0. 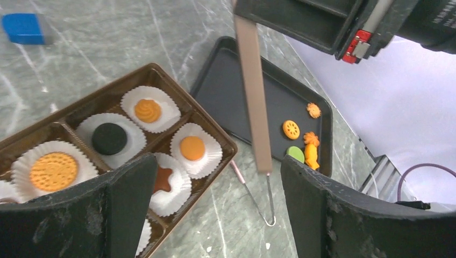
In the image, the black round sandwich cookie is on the left.
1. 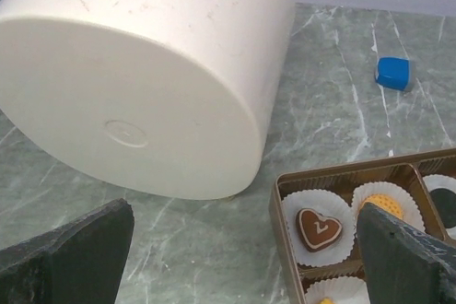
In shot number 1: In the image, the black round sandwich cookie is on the right.
